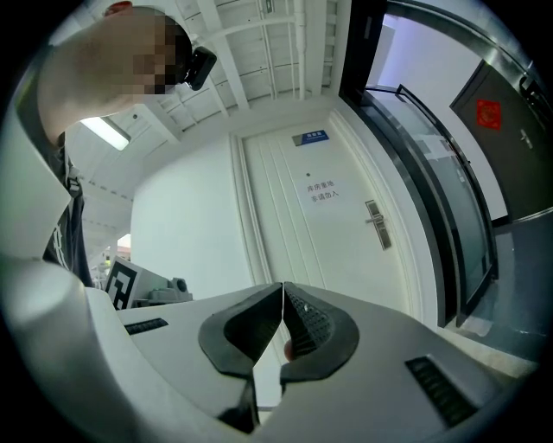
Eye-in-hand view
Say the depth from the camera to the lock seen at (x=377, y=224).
70.5 cm
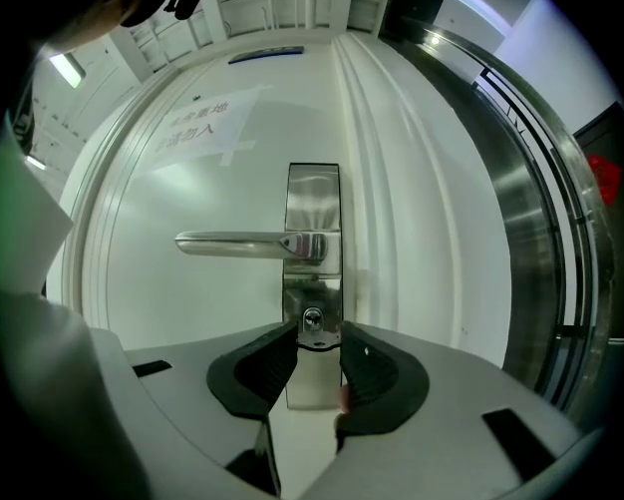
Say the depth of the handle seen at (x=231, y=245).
11.0 cm
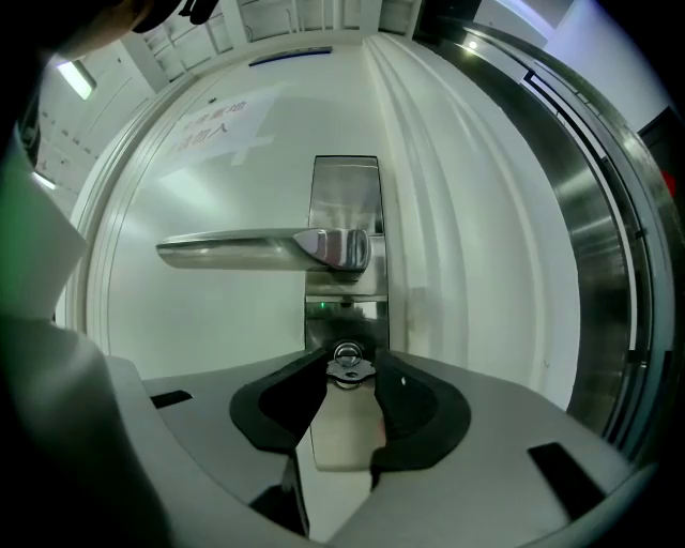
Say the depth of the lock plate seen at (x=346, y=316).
12.2 cm
